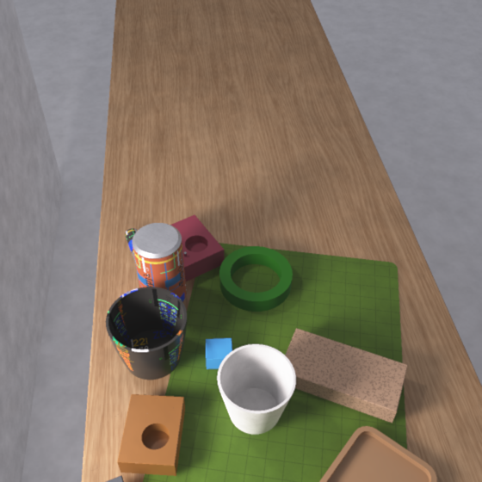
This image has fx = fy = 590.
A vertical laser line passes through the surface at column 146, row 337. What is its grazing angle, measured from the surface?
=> 90 deg.
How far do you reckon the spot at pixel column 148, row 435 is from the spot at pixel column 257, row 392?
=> 147 mm.
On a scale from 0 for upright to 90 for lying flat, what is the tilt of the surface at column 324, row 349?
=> 90 deg.
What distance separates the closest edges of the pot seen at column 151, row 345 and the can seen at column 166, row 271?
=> 22 mm.
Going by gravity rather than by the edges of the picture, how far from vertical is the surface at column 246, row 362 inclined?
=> 10 deg.
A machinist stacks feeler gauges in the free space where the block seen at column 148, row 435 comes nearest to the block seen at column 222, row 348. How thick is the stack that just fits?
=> 62 mm.
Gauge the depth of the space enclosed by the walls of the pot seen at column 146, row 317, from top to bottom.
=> 77 mm.
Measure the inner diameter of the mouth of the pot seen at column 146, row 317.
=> 95 mm.
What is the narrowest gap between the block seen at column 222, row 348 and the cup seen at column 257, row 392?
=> 31 mm.
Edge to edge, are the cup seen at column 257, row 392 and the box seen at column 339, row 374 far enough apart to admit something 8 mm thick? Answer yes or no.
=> Yes.
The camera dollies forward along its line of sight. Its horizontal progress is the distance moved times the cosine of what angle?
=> 46 deg.
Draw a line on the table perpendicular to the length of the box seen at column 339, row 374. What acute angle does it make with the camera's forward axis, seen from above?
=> 22 deg.
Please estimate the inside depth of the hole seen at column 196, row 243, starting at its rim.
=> 15 mm.
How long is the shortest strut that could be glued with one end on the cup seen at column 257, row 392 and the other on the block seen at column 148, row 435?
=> 50 mm.
